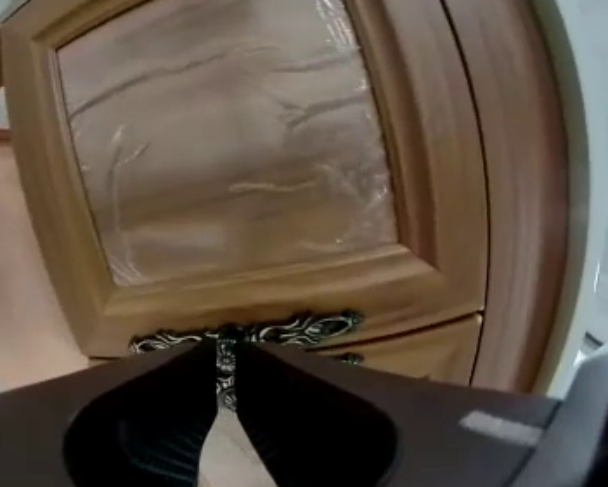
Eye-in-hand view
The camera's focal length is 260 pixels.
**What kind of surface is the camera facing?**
The front of wooden furniture

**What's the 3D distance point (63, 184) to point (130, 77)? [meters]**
approximately 0.081m

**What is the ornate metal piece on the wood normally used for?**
It is a handle for pulling the door open or closed.

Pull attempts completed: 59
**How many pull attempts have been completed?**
59 pull attempts have been completed.

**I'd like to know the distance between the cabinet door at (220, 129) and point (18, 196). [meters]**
approximately 0.475m

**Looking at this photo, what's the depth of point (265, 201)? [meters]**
approximately 0.137m

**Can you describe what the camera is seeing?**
The view is filled by a tilted wooden panel with a raised frame, and its center is covered by wrinkled clear plastic. An ornate dark metal handle runs along the lower part of the frame. The black gripper is at the bottom of the picture, close to the handle.

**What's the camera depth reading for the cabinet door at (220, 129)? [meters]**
approximately 0.126m

